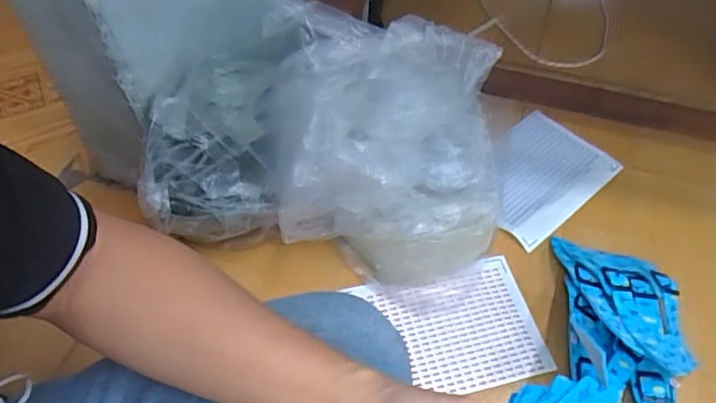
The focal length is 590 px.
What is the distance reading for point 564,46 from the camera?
1.122 metres

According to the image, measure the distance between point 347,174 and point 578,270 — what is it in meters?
0.289

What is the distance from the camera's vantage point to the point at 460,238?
65.8cm

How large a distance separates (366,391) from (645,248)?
515 mm

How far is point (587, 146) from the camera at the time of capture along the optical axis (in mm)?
809

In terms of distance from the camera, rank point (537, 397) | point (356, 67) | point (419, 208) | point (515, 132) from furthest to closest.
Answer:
point (515, 132)
point (419, 208)
point (356, 67)
point (537, 397)

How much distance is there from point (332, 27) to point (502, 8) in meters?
0.672

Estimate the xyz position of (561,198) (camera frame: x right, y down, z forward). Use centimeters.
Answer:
(26.3, -0.3, 75.9)

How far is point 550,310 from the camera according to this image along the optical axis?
67.0 cm

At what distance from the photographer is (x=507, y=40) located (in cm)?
93.0

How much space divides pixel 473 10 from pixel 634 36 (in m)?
0.278

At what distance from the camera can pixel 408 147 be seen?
0.613 m

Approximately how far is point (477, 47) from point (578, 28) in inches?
24.84

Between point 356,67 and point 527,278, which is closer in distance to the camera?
point 356,67

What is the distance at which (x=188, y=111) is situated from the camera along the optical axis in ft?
1.992

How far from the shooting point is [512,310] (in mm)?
670

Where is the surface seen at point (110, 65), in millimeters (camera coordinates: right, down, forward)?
(-242, -133, 570)

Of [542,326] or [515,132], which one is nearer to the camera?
[542,326]

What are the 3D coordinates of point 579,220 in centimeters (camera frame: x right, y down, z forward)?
(28.2, 2.4, 74.6)

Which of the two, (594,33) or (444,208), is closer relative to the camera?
(444,208)

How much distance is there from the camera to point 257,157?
62.0 centimetres

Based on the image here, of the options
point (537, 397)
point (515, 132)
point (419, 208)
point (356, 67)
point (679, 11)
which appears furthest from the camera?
point (679, 11)

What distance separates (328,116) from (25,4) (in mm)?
302
